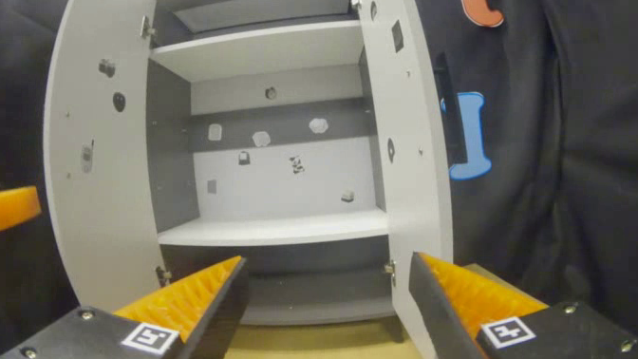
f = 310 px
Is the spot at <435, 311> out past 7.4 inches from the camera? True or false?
False
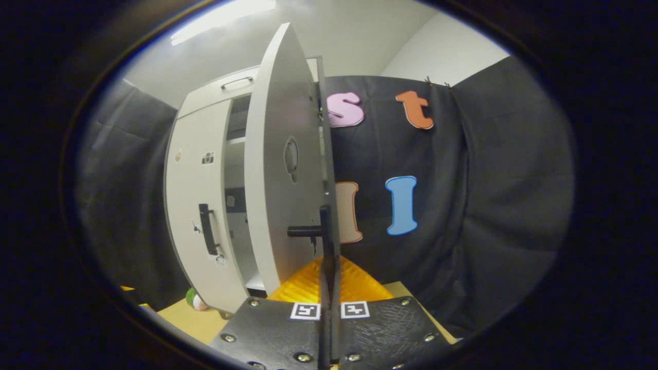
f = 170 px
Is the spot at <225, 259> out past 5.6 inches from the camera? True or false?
True
